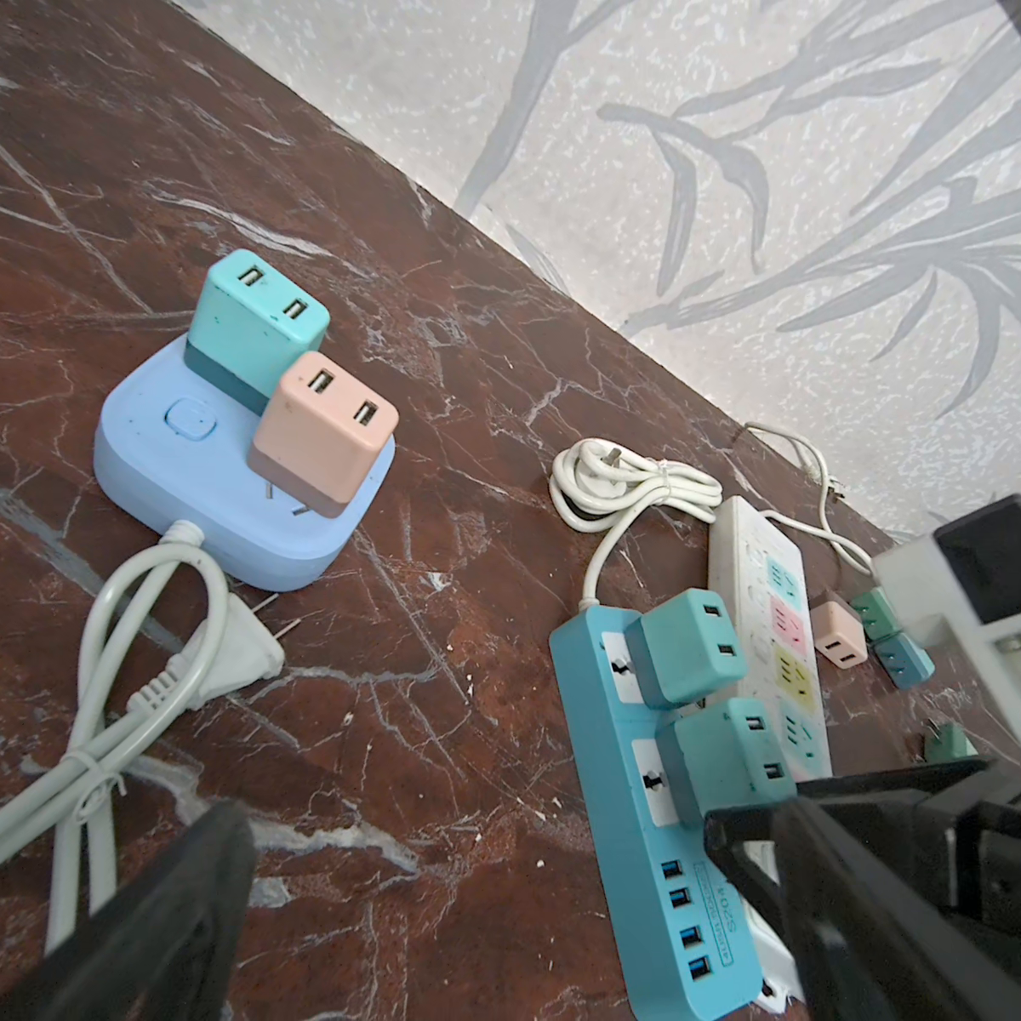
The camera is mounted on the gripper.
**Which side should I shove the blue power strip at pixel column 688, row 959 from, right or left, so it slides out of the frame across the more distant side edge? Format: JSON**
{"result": "right"}

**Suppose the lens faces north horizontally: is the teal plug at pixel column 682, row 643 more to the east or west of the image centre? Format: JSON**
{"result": "east"}

